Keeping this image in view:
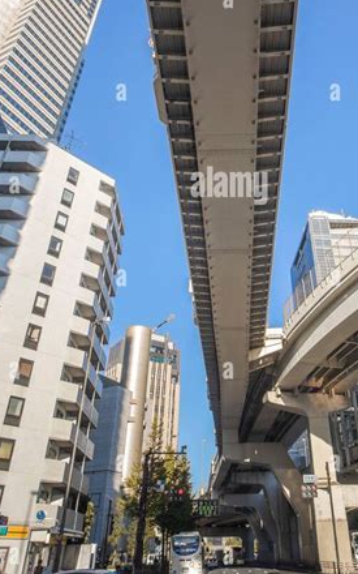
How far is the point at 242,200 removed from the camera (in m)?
18.9

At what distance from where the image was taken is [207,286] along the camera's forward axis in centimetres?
2690

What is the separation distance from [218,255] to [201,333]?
449 inches

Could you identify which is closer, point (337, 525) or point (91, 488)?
point (337, 525)

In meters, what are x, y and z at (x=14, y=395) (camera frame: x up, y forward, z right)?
(-7.48, 37.54, -11.53)

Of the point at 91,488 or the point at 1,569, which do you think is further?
the point at 91,488

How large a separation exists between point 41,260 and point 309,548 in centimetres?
3222

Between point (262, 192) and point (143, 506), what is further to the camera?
point (143, 506)

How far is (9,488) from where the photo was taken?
116ft

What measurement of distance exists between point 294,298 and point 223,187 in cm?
1566

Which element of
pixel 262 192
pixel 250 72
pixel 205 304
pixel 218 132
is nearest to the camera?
pixel 250 72

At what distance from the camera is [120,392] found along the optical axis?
81.8 metres

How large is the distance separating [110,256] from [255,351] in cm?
2261

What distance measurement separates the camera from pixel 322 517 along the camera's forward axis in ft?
107

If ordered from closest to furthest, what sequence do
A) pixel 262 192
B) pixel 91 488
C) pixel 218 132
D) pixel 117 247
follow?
pixel 218 132 → pixel 262 192 → pixel 117 247 → pixel 91 488

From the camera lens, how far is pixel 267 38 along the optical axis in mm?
13458

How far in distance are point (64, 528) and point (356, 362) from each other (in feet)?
78.7

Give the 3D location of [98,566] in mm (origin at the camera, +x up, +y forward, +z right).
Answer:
(-23562, 46469, -6637)

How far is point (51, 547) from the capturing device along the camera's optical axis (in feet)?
123

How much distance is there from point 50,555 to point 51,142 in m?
34.7

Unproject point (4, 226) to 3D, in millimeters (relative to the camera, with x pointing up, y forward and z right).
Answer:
(5214, 41643, -14330)

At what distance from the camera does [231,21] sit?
12.2 meters

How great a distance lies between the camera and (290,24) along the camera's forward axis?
12.8m
